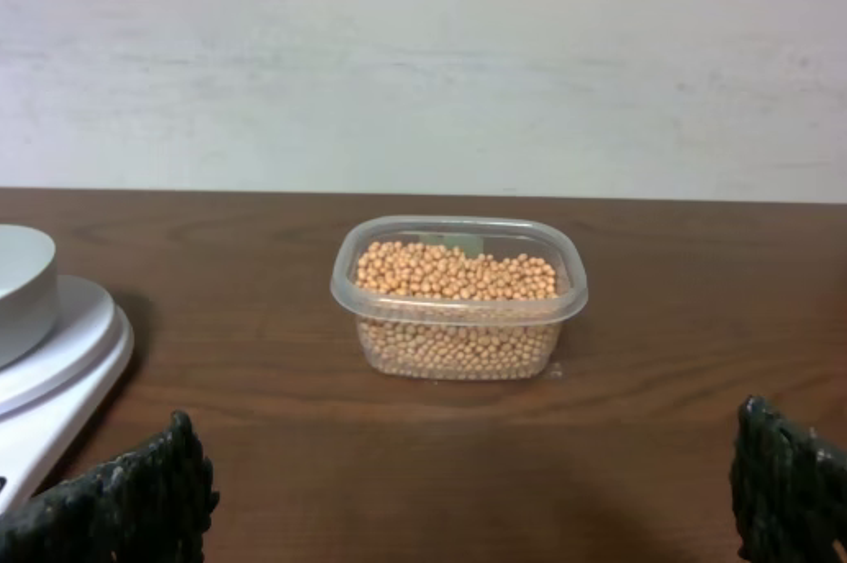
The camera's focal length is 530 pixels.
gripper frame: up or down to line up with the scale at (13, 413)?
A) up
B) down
B
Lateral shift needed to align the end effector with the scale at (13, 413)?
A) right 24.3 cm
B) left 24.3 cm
B
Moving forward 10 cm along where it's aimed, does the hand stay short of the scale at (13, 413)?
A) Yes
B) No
A
